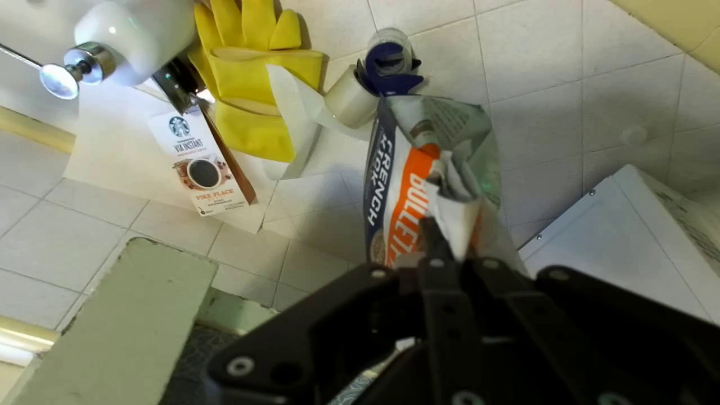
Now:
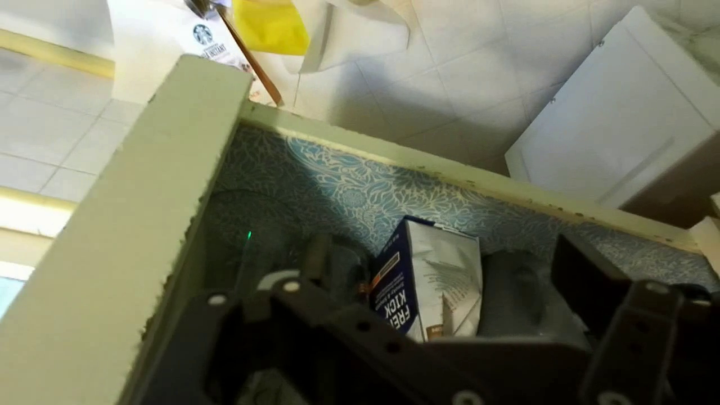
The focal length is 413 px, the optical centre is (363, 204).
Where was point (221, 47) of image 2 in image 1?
[198, 142]
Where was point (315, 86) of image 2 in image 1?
[294, 190]
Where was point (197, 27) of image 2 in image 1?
[174, 119]
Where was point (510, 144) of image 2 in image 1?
hidden
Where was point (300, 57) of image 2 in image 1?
[282, 165]
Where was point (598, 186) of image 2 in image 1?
hidden
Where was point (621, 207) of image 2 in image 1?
hidden
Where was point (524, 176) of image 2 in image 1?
hidden
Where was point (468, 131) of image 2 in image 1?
hidden
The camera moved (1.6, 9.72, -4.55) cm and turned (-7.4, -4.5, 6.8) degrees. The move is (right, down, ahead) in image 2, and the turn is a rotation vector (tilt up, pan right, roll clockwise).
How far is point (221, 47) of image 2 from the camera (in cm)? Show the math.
Same point in image 1: (198, 142)
Lens distortion: small
Without the rotation = (198, 142) rotated by (7.4, 4.5, -6.8) degrees = (222, 107)
Disparity in y = 107 − 47 = 60 px
Pixels from centre = 107 − 204 = -97 px
Depth = (focal length × move down − pixels from centre × move ahead) / disparity = (413 × 9.72 − (-97) × (-4.55)) / 60 = (4014.36 − 441.35) / 60 = 3573.01 / 60 = 59.6 cm
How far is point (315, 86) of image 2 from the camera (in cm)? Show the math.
Same point in image 1: (294, 190)
Lens distortion: small
Without the rotation = (294, 190) rotated by (7.4, 4.5, -6.8) degrees = (322, 143)
Disparity in y = 143 − 86 = 57 px
Pixels from centre = 143 − 204 = -61 px
Depth = (focal length × move down − pixels from centre × move ahead) / disparity = (413 × 9.72 − (-61) × (-4.55)) / 57 = (4014.36 − 277.55) / 57 = 3736.81 / 57 = 65.6 cm
